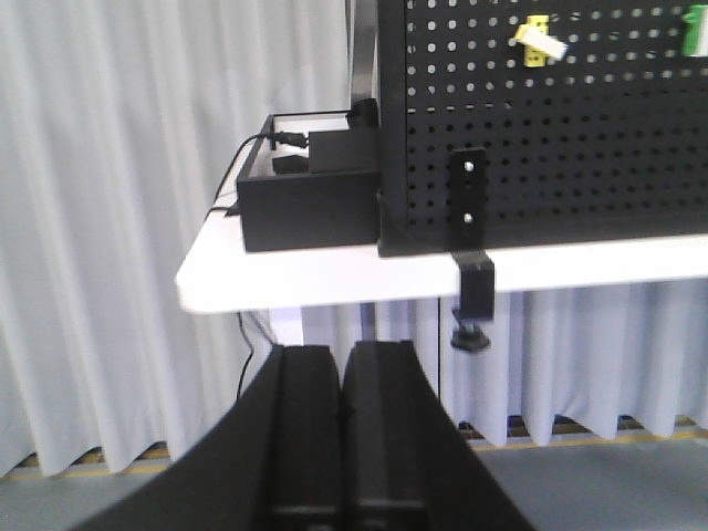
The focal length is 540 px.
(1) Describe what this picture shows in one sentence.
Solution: A white tabletop holds a black open box and a clamped black perforated panel, with pale curtains behind and dark gripper fingers in the foreground.
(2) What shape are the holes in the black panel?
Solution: Small and round
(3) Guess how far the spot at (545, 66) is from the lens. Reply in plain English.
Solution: By my estimate, the spot at (545, 66) is 0.439 m from the camera.
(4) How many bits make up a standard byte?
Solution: Eight bits
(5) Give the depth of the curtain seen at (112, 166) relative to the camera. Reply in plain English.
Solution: The distance from the camera to the curtain seen at (112, 166) comes out to 1.162 m.
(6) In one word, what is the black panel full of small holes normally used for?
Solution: Hanging
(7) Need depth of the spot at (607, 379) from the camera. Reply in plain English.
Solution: Looking through the camera, the spot at (607, 379) is about 1.371 m away.
